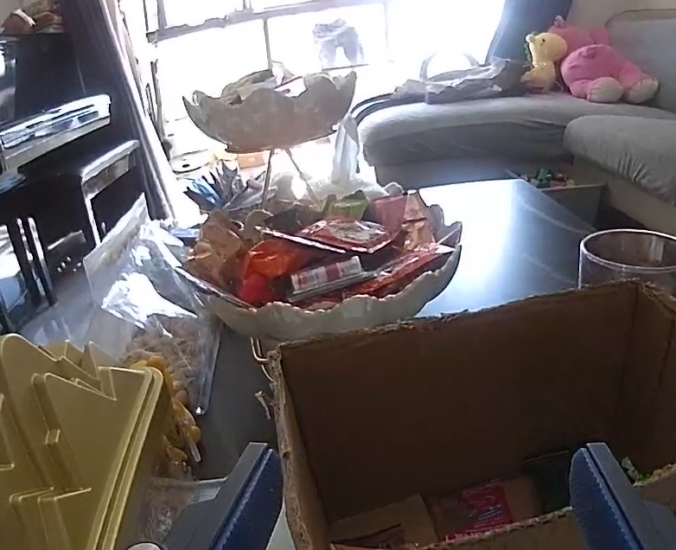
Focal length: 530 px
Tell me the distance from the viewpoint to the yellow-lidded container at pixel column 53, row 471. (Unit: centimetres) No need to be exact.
24
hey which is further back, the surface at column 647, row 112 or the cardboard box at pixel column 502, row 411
surface at column 647, row 112
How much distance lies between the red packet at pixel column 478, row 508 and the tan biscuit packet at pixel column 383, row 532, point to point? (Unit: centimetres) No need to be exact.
6
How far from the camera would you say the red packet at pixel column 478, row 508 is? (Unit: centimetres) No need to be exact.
31
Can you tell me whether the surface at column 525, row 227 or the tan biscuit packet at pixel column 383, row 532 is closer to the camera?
tan biscuit packet at pixel column 383, row 532
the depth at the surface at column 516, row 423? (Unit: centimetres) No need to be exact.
32
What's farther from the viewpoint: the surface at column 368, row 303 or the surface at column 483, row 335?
surface at column 368, row 303
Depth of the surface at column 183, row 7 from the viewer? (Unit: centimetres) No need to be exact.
367
